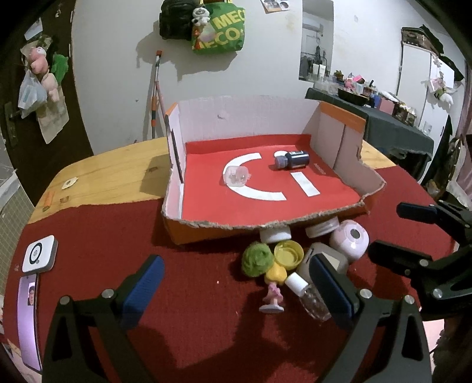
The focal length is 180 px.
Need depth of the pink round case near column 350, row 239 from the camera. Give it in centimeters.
about 16.1 cm
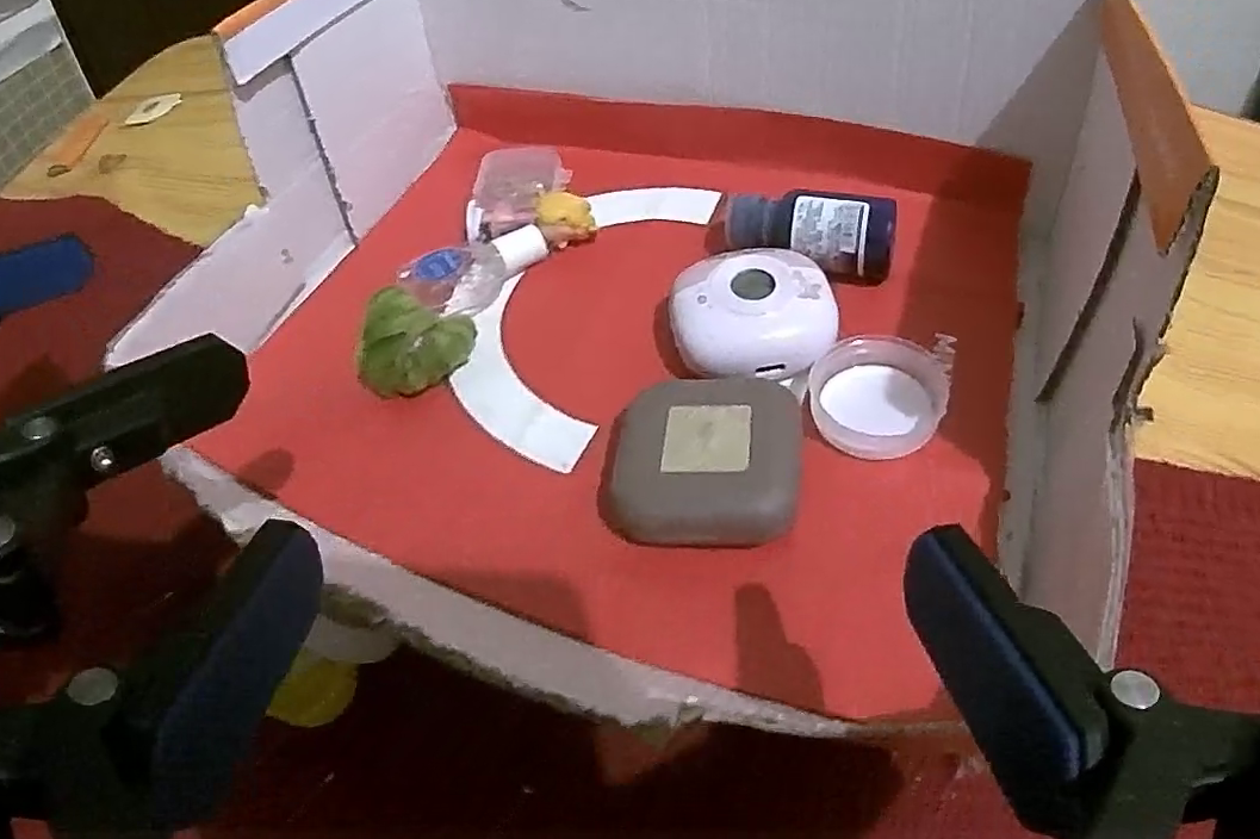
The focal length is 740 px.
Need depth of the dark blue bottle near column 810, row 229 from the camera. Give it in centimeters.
about 23.4 cm
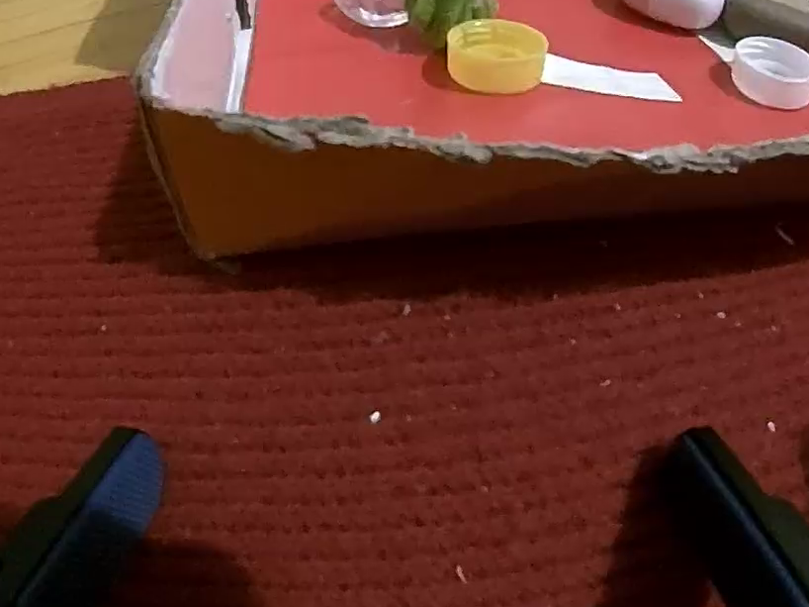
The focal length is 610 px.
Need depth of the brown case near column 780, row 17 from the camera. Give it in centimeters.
about 18.9 cm
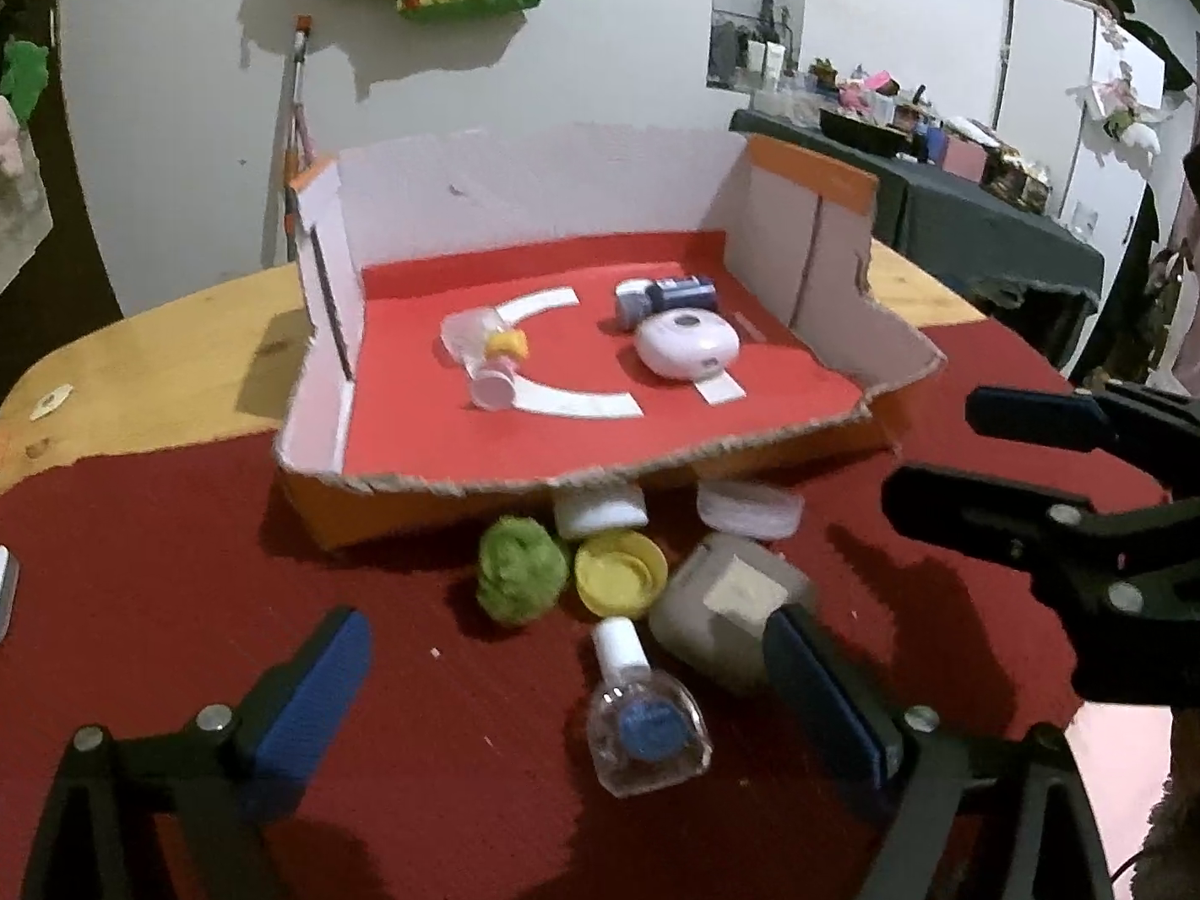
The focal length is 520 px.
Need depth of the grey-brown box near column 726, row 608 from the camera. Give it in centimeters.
about 14.9 cm
